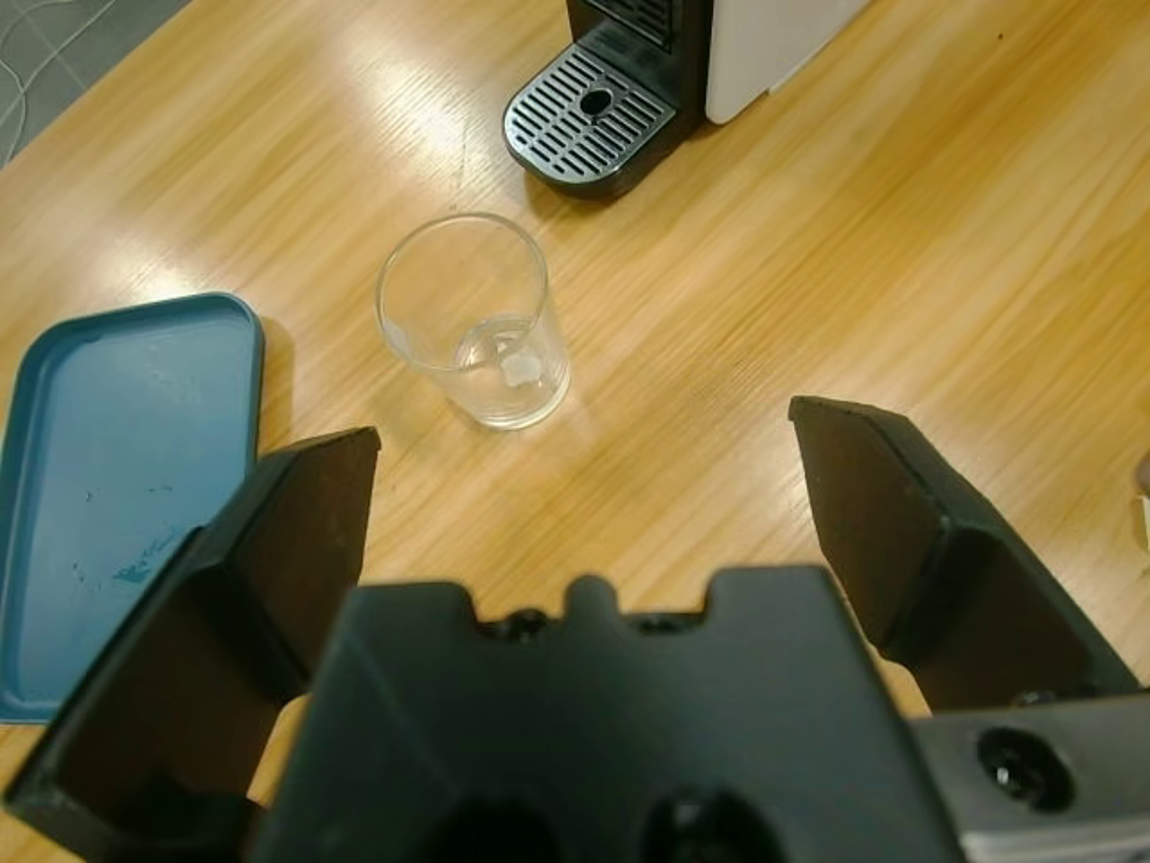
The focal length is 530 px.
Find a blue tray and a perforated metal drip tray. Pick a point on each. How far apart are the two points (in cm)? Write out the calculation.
Blue tray: at (130, 441), depth ≈ 31.4 cm
Perforated metal drip tray: at (581, 121), depth ≈ 29.6 cm
Gap across the image ≈ 32.1 cm
Depth gap = 31.4 - 29.6 = 1.8 cm
Straight-line distance = √(gap across the image² + depth gap²) = √(32.1² + 1.8²) = 32.2 cm
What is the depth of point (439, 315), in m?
0.273
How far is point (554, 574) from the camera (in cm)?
26.5
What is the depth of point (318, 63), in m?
0.371
